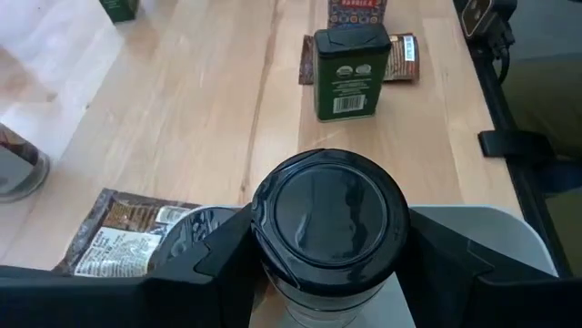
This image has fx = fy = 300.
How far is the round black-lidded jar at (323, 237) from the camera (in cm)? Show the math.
Real size: about 4.3 cm
Opposite edges: (266, 271), (401, 192)
Apparent size = sqrt((401 - 266)^2 + (271 - 192)^2) = 156 px
Depth = focal length * real size / apparent size = 300 * 4.3 / 156 = 8.3 cm
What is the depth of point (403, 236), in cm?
7.8
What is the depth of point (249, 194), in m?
0.256
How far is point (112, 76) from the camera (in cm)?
34.3
